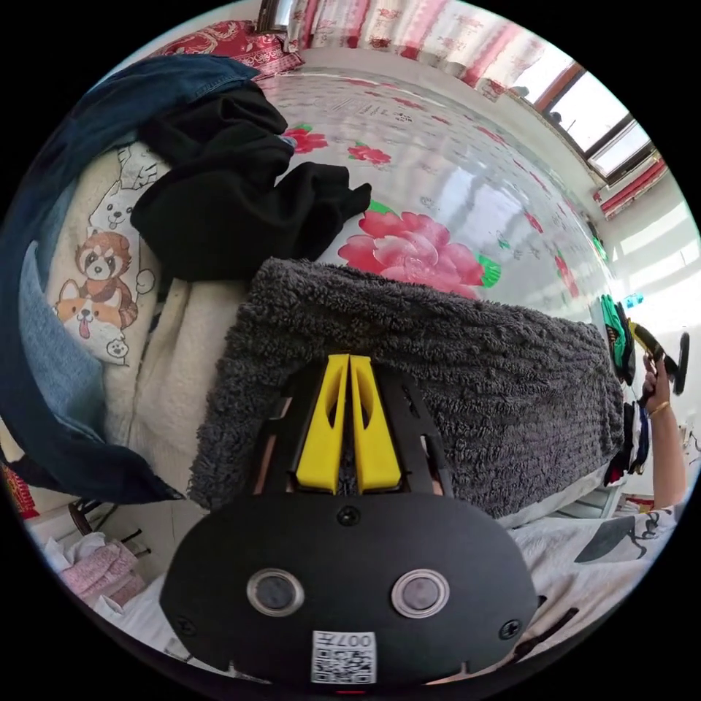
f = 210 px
Relative to the camera, the surface at (382, 469) sits at a depth of 0.064 m.
Relative to the camera, the surface at (190, 220) sits at a depth of 0.106 m.
Relative to the camera, the surface at (334, 189) sits at a depth of 0.204 m.
